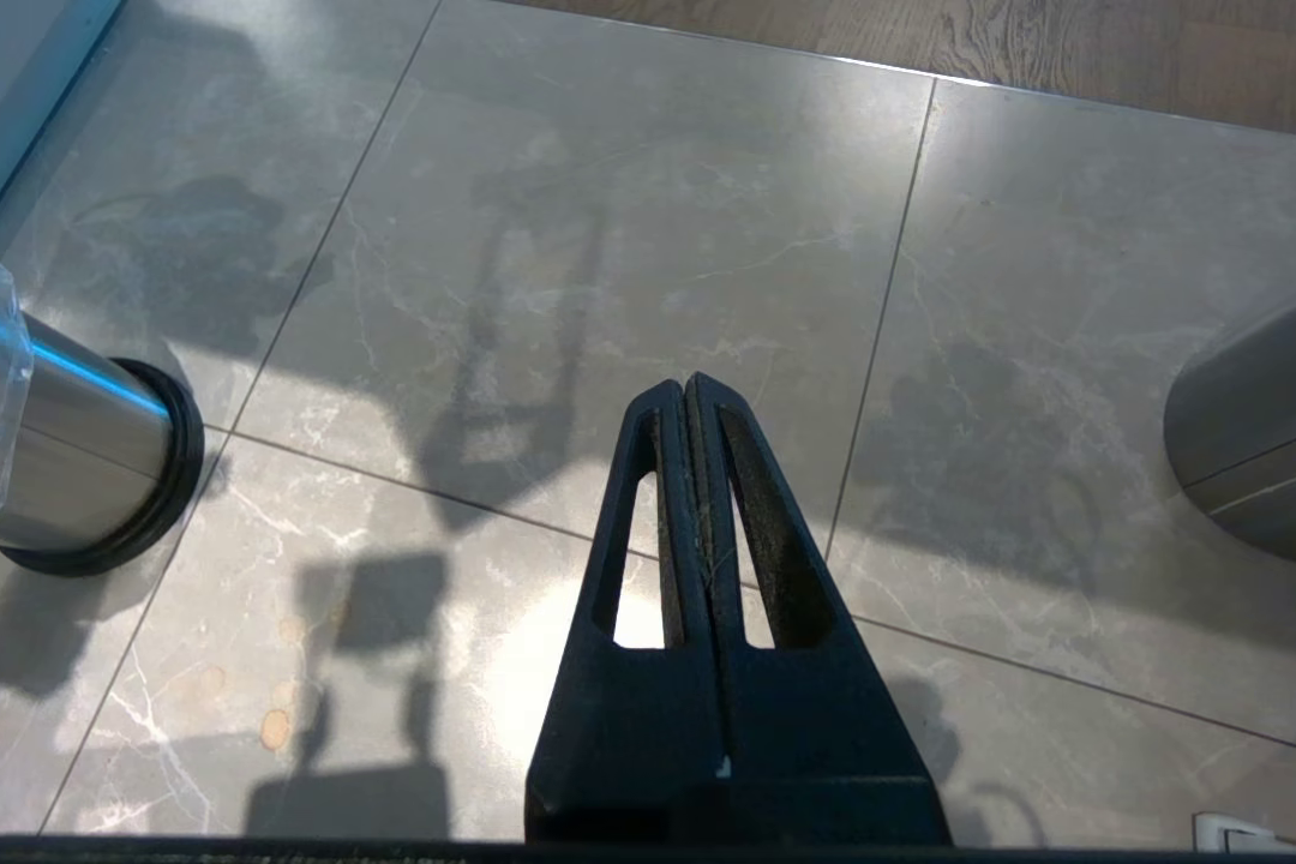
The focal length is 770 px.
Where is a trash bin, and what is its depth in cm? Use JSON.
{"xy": [1278, 394], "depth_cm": 57.1}
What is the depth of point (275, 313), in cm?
80.6
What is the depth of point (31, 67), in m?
0.824
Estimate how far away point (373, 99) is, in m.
0.883
